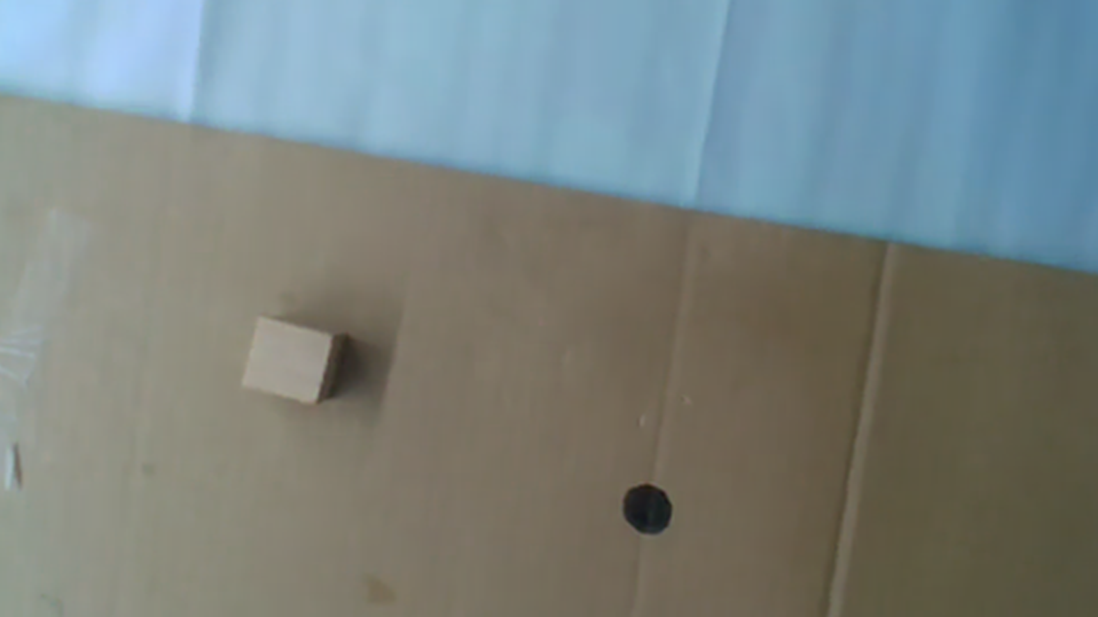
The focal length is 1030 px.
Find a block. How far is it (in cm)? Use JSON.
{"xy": [294, 352], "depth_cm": 41.1}
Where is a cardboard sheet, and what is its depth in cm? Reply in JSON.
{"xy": [248, 560], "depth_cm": 44.6}
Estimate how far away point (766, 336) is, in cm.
45.0
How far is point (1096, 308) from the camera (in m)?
0.456
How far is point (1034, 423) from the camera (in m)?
0.457
